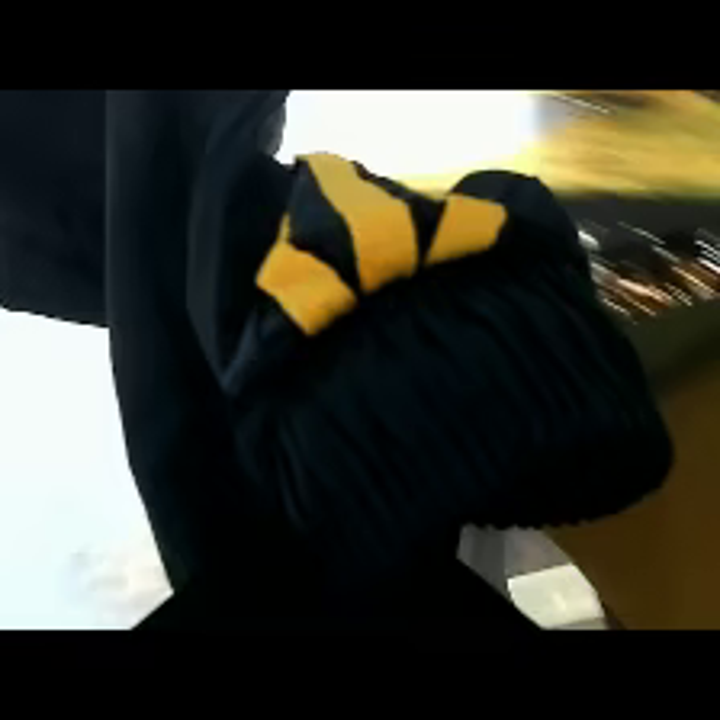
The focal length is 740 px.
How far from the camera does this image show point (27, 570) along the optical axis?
0.498 m

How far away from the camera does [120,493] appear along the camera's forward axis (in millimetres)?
485
